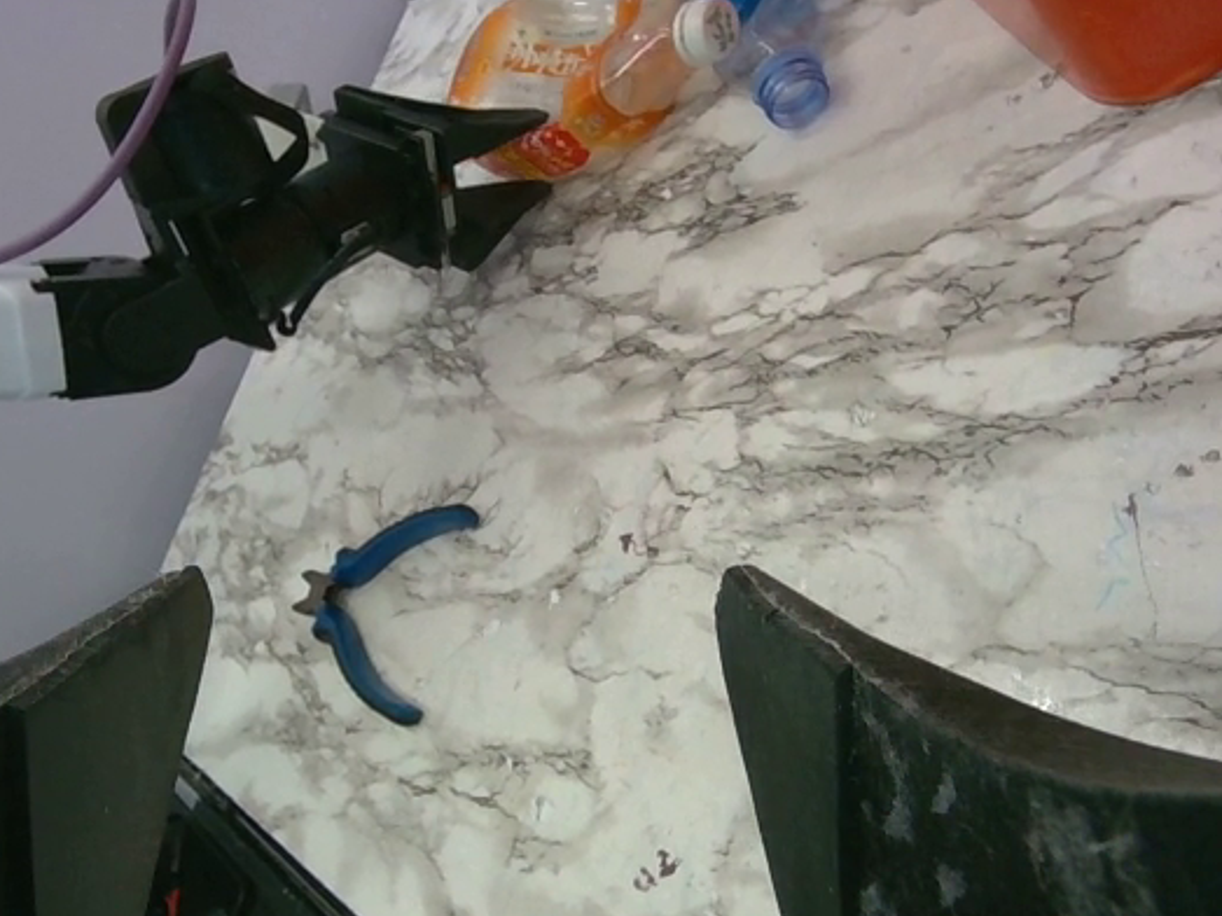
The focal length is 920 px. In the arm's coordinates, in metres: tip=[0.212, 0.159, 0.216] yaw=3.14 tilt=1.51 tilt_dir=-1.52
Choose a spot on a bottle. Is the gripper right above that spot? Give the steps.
Bottle: pixel (599, 50)
Spot straight below the gripper: (974, 817)
Gap right in the image ≈ -0.050 m
Gap up in the image ≈ 0.393 m
Image right, in the arm's axes = (cos(yaw), sin(yaw)) = (cos(3.14), sin(3.14)) = (-1.000, 0.002)
Image up, in the arm's axes = (-sin(yaw), cos(yaw)) = (-0.002, -1.000)
Move = gap right * image right + gap up * image up = -0.050 * (-1.000, 0.002) + 0.393 * (-0.002, -1.000) = (0.049, -0.393) m
Target = tip + move = (0.212, 0.159) + (0.049, -0.393) = (0.261, -0.234) m
Length of the move = sqrt(0.049^2 + (-0.393)^2) = 0.396 m
Lined up (within 0.02 m)? 0.396 >= 0.02, so no
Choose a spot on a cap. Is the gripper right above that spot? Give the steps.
Cap: pixel (704, 29)
Spot straight below the gripper: (974, 817)
Gap right in the image ≈ 0.002 m
Gap up in the image ≈ 0.366 m
Image right, in the arm's axes = (cos(yaw), sin(yaw)) = (cos(3.14), sin(3.14)) = (-1.000, 0.002)
Image up, in the arm's axes = (-sin(yaw), cos(yaw)) = (-0.002, -1.000)
Move = gap right * image right + gap up * image up = 0.002 * (-1.000, 0.002) + 0.366 * (-0.002, -1.000) = (-0.003, -0.366) m
Target = tip + move = (0.212, 0.159) + (-0.003, -0.366) = (0.209, -0.207) m
Length of the move = sqrt((-0.003)^2 + (-0.366)^2) = 0.366 m
Lined up (within 0.02 m)? 0.366 >= 0.02, so no
